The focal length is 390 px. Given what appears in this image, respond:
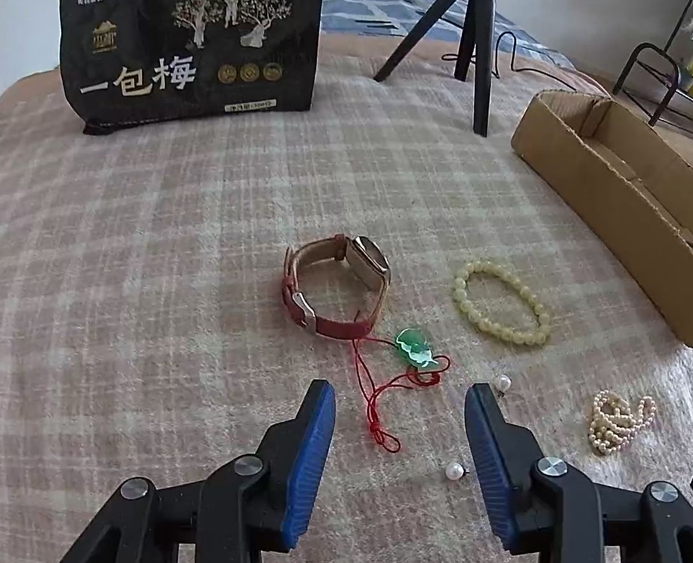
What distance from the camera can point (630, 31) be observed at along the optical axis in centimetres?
137.7

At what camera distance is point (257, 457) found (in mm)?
81

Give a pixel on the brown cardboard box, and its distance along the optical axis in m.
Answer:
[649,224], 0.219 m

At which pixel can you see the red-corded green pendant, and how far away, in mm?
(413, 347), 201 mm

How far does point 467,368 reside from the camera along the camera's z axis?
19.8cm

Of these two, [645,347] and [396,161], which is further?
[396,161]

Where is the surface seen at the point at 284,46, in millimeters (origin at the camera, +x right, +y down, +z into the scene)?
(-57, -195, 279)

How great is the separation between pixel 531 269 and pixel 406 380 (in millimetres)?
124

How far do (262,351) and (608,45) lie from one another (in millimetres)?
2356

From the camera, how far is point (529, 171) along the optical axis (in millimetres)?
316

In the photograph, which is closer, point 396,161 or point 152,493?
point 152,493

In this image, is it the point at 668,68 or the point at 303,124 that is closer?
the point at 303,124

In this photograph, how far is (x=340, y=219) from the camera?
0.254 metres

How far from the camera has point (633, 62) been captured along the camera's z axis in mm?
1334

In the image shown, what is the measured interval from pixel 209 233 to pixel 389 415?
0.154 meters

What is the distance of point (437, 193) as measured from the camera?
0.922ft

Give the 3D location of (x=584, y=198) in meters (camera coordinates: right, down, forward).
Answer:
(0.194, -0.071, 0.273)

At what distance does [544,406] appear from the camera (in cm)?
18.8

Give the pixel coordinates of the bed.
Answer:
(81,287)

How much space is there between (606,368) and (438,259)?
0.133m
